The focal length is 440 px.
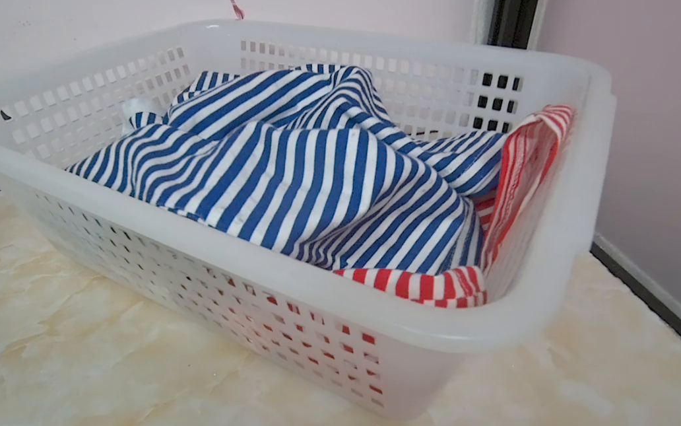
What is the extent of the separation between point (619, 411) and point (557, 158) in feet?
0.401

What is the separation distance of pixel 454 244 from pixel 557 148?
63mm

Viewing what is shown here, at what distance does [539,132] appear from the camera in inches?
8.87

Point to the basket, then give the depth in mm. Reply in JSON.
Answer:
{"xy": [522, 320], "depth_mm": 121}

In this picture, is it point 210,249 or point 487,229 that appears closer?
point 210,249

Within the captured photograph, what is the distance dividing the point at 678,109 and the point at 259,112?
0.984 ft

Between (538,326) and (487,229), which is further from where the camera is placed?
(487,229)

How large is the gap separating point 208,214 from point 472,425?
0.157 metres

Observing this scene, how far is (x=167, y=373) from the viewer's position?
235mm

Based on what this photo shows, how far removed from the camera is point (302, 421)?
211 millimetres

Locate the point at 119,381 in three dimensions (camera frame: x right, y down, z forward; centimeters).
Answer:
(-12.1, 8.6, 23.1)

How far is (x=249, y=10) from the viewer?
1.475 feet

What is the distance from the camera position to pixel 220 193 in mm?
201

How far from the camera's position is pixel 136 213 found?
16.5cm

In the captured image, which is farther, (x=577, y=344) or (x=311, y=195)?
(x=577, y=344)

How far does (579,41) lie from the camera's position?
424 millimetres

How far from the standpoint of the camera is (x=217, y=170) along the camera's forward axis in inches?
8.19

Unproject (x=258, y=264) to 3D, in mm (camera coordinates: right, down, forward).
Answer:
(-27, 16, 142)
